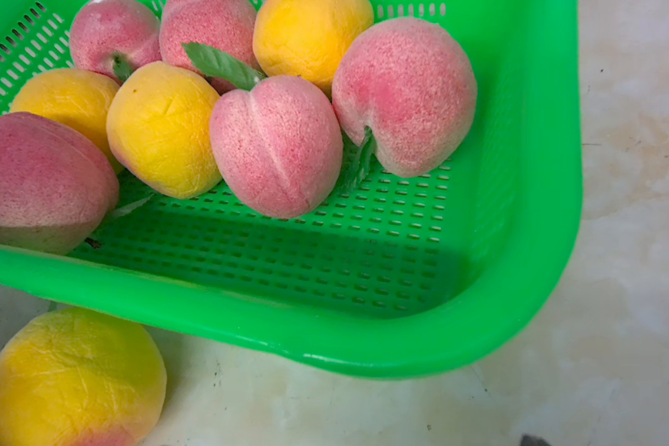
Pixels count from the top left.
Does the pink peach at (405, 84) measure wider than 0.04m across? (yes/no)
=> yes
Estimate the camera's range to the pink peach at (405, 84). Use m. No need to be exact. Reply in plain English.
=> Estimated at 0.21m.
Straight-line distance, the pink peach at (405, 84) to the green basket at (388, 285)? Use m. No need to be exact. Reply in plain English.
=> Roughly 0.10m.
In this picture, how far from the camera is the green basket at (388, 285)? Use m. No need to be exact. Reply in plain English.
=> The green basket at (388, 285) sits about 0.23m away.
